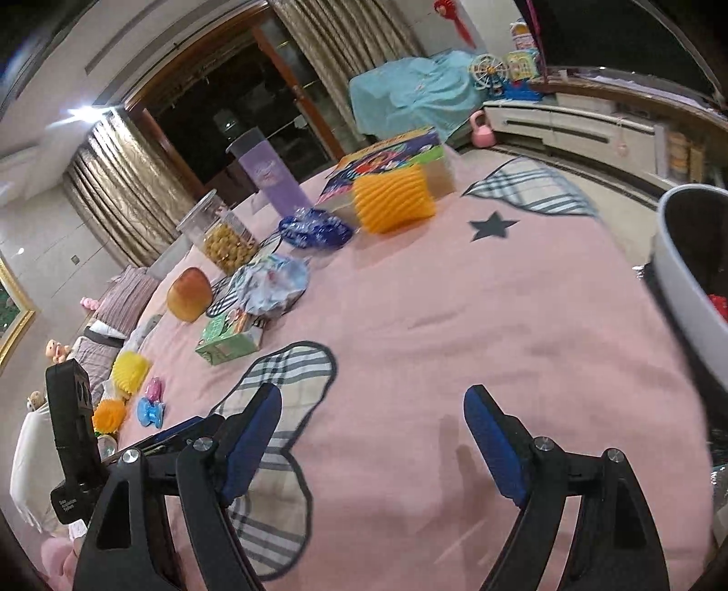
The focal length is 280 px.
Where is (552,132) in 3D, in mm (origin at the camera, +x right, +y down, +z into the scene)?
(931, -921, 977)

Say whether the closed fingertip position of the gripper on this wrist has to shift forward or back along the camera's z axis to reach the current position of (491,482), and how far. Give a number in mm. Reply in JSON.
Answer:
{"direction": "back", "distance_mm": 25}

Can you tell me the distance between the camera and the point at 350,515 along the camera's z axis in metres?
0.122

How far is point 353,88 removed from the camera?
1795mm

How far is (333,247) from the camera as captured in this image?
1.060 ft

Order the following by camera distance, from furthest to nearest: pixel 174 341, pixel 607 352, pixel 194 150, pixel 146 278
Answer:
pixel 194 150 > pixel 146 278 > pixel 174 341 > pixel 607 352

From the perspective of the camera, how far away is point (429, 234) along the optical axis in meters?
0.259

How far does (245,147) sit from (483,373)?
0.486 metres

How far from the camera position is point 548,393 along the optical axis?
11.8cm

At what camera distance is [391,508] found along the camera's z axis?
11.7 centimetres

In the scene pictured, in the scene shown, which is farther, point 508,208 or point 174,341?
point 174,341

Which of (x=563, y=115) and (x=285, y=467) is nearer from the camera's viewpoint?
(x=285, y=467)

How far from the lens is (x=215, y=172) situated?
2.948m

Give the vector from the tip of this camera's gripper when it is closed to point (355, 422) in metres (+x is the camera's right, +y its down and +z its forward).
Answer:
(-0.010, 0.031, 0.034)

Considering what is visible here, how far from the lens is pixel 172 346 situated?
41.5 centimetres

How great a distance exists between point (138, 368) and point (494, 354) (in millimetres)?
596

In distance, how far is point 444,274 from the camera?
8.42 inches

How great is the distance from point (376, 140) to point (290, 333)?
2451 mm

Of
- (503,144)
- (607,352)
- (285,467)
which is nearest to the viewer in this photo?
(607,352)

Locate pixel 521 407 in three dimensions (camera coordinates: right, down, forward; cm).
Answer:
(7.7, 4.8, 12.1)

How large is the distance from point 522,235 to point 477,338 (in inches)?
4.14

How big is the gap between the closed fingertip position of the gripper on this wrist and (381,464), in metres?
0.048

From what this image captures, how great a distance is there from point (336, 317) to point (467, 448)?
0.513 ft

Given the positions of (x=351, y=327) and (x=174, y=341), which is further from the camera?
(x=174, y=341)

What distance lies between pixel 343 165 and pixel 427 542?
18.85 inches

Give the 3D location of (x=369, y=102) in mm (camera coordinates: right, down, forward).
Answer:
(-7, -1631, 1724)

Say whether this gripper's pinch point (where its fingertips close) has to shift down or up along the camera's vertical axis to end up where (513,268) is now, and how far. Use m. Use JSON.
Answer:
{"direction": "up", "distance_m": 0.068}
